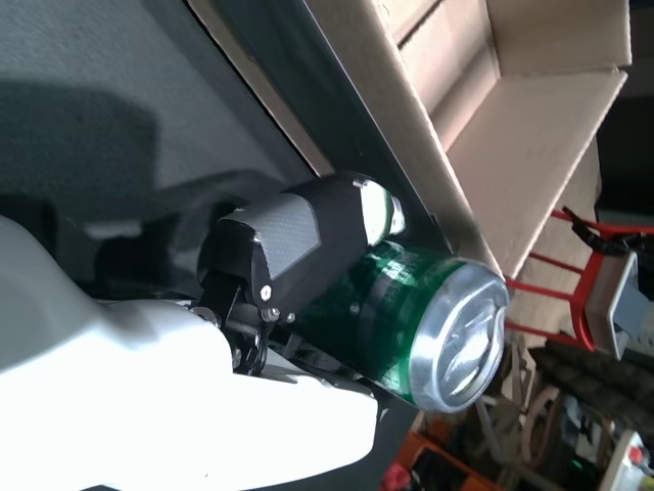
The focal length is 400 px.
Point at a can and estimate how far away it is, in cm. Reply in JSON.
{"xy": [412, 319], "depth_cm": 11.7}
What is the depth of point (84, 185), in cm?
16.3
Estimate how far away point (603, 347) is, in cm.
170.2
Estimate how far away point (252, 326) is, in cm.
9.8
